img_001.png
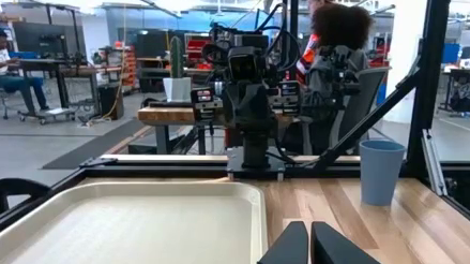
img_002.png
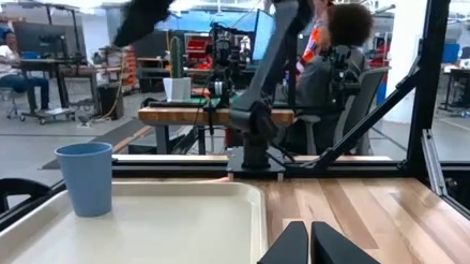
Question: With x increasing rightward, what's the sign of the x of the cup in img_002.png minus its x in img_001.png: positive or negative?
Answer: negative

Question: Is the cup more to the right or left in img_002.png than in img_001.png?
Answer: left

